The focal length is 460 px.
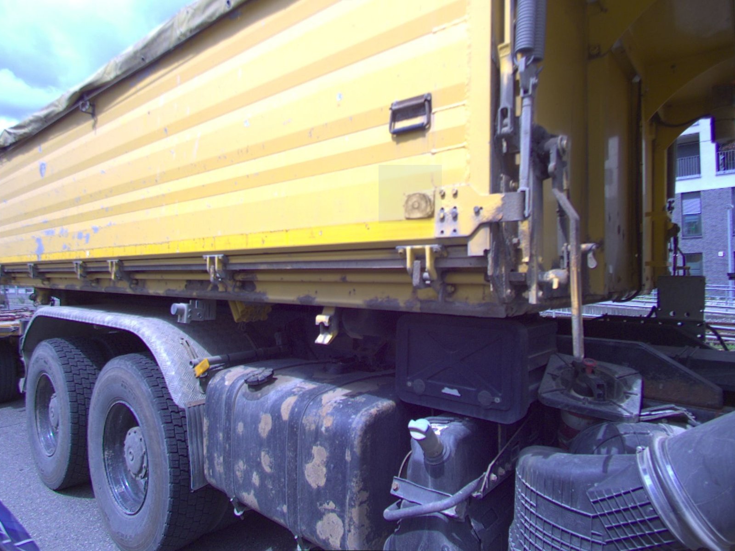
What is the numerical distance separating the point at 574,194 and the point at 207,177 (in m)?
1.48

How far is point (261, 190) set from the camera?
74.1 inches

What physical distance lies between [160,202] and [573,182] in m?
1.42

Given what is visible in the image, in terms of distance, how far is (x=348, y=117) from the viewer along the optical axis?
54.5 inches

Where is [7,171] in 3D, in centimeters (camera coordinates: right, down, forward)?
(-292, -82, 360)

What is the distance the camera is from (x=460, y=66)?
3.76 ft

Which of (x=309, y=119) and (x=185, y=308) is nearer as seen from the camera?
(x=309, y=119)

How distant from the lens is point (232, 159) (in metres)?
1.90

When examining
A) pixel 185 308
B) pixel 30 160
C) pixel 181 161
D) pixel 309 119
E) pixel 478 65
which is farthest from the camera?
pixel 30 160

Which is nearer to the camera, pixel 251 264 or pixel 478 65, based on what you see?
pixel 478 65

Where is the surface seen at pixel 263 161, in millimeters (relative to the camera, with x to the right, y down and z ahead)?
(-434, -460, 1881)

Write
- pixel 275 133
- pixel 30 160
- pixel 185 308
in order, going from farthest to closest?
1. pixel 30 160
2. pixel 185 308
3. pixel 275 133

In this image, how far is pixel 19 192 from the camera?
3.34 m

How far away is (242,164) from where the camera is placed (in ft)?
6.27

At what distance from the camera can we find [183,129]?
1596mm

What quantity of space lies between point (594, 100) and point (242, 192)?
132 centimetres

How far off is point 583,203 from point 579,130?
19 cm

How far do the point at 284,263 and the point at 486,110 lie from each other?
0.81m

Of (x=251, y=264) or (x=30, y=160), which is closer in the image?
(x=251, y=264)

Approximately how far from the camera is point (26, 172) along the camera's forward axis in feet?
10.5

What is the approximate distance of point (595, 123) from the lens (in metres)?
1.26

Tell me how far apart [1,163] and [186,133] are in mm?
3908

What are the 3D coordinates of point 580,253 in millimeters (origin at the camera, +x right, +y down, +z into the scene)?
(572, -58, 1256)
